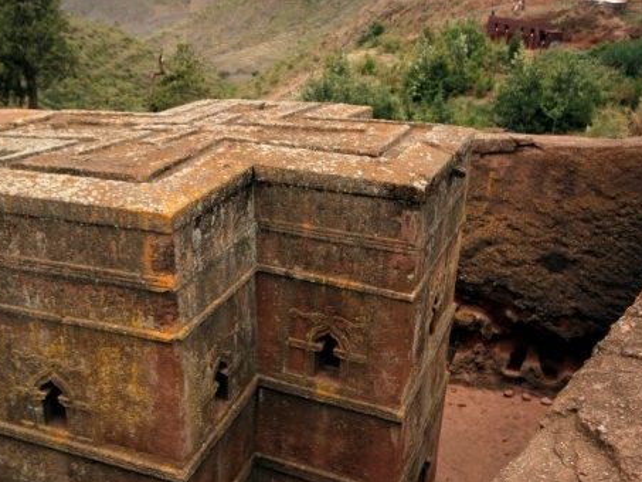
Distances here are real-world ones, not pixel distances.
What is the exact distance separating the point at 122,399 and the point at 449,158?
4.12 metres

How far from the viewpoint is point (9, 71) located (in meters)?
21.3

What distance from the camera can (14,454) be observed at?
6.88m

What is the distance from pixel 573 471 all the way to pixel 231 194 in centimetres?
366

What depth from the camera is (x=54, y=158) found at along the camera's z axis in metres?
6.92

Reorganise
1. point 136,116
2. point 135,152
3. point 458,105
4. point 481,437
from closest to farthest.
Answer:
point 135,152 → point 136,116 → point 481,437 → point 458,105

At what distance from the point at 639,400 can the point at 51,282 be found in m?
4.64

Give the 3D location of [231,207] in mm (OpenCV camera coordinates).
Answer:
(-848, -315, 6539)

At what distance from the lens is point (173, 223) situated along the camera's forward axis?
5.48 metres

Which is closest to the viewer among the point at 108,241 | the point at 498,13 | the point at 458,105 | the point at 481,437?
the point at 108,241

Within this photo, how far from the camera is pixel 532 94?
1985 centimetres

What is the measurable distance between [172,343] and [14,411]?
2152 mm

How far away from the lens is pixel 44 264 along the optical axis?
5.93 metres

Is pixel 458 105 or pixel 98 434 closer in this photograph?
pixel 98 434

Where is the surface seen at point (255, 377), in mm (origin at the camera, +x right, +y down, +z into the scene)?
(-727, 1511, 7679)

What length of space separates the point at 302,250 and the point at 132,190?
1.94 metres

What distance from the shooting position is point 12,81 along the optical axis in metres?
21.8

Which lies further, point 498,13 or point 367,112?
point 498,13

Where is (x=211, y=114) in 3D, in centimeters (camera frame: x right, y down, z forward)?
(-156, -181, 984)

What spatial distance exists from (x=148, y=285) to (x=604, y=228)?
947 centimetres

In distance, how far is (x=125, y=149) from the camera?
7.36 metres

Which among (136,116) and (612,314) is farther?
(612,314)

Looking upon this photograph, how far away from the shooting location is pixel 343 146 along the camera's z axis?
7.69 meters
